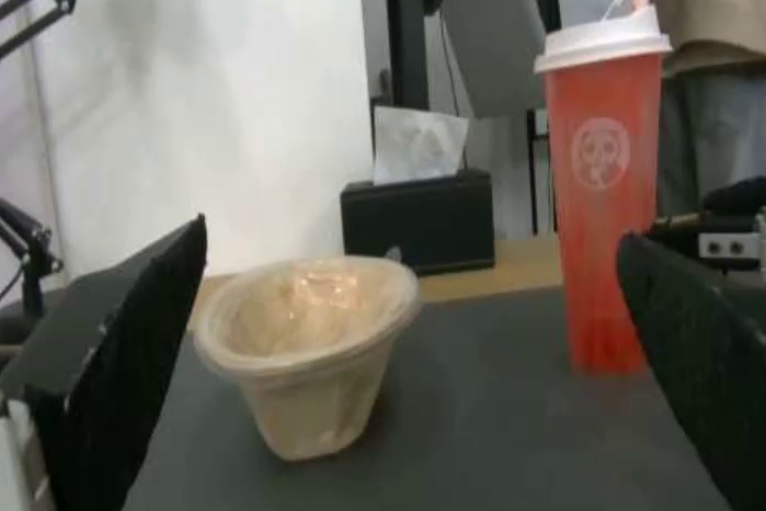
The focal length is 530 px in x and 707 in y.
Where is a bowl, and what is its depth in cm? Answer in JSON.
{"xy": [309, 352], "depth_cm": 28.5}
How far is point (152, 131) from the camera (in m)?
0.851
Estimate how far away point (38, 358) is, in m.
0.082
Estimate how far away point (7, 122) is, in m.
0.819
